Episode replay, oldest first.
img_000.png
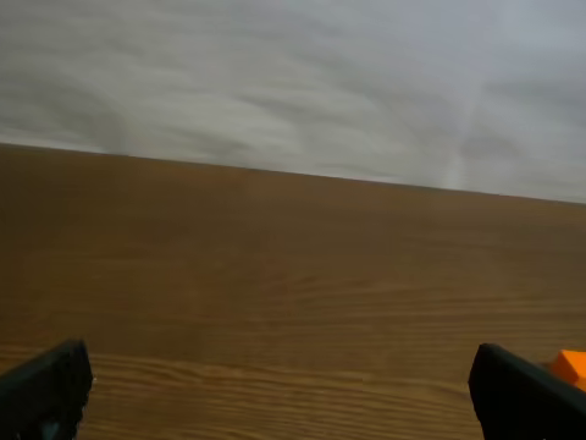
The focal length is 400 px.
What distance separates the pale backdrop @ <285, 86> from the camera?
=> around 58.1 cm
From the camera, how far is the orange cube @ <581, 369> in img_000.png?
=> around 31.1 cm
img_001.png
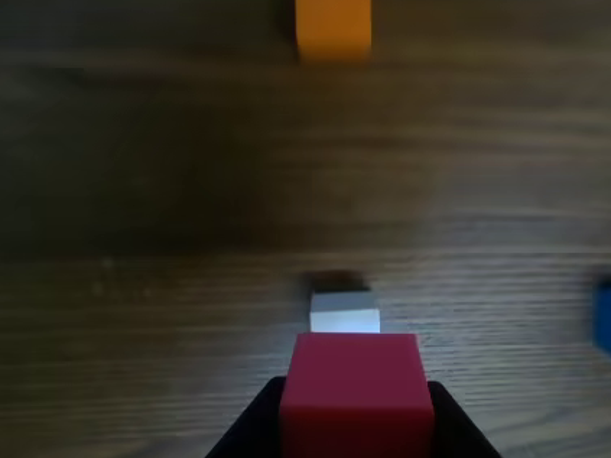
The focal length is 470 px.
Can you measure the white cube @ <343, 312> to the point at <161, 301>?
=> around 7.8 cm
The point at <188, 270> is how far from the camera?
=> around 19.9 cm
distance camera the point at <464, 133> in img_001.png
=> around 18.9 cm
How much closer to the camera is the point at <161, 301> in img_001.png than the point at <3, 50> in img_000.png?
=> 35.3 cm
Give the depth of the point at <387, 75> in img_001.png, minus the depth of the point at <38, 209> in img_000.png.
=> -27.6 cm
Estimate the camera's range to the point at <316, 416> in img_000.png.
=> around 27.8 cm
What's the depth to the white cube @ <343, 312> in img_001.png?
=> around 17.6 cm
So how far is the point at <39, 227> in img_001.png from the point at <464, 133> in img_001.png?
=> around 17.7 cm
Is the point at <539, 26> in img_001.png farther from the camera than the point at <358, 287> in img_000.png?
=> no
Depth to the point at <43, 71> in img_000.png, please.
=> around 56.7 cm
